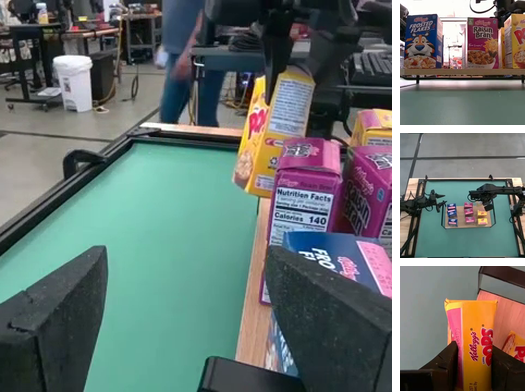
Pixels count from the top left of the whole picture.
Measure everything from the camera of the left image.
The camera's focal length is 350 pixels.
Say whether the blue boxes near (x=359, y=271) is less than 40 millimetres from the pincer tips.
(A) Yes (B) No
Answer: (B) No
